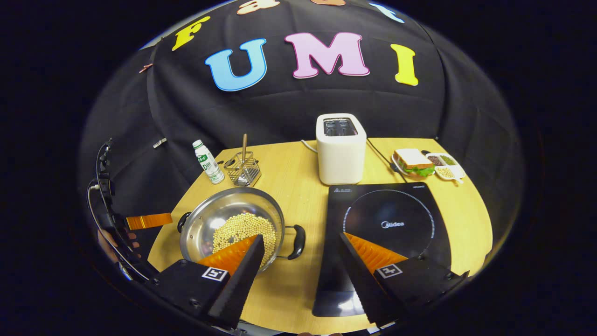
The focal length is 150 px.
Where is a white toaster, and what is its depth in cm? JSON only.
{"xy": [340, 148], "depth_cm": 35.0}
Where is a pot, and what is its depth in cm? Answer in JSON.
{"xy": [219, 206], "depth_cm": 38.2}
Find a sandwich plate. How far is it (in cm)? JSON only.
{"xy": [413, 162], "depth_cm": 38.4}
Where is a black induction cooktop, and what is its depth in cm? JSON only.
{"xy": [387, 228], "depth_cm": 24.4}
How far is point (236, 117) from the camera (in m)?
0.696
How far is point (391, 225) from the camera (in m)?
0.246
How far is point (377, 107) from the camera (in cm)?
63.1
